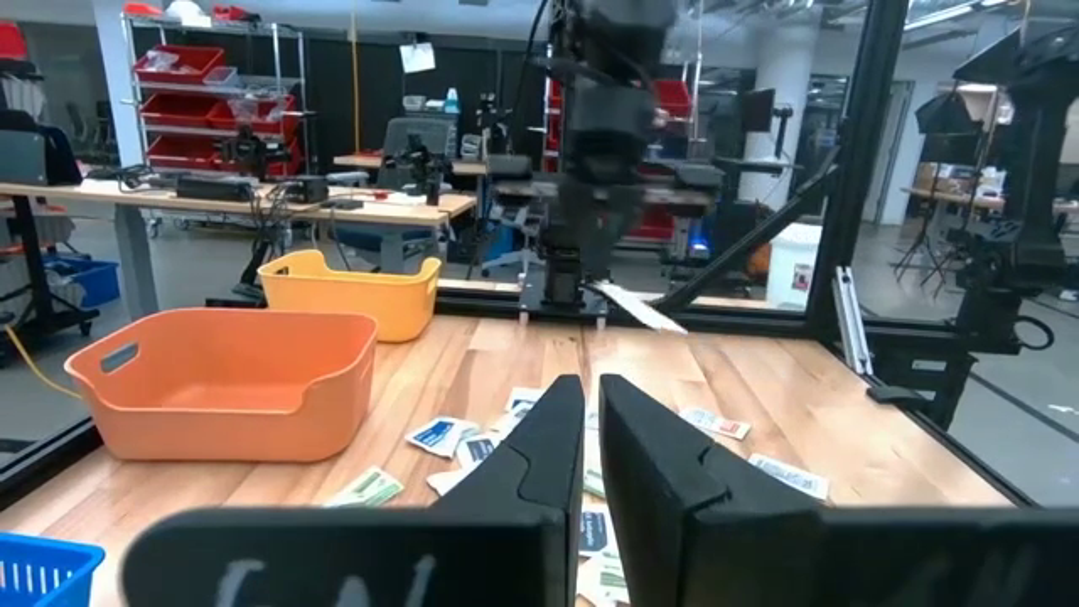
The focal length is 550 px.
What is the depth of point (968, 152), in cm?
452.0
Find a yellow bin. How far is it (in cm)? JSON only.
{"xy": [305, 287], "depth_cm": 62.6}
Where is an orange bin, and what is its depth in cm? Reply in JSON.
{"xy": [211, 385], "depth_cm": 50.8}
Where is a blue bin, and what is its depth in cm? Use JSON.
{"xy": [46, 565], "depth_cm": 25.4}
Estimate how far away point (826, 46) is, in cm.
402.9
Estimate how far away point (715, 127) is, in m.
4.132
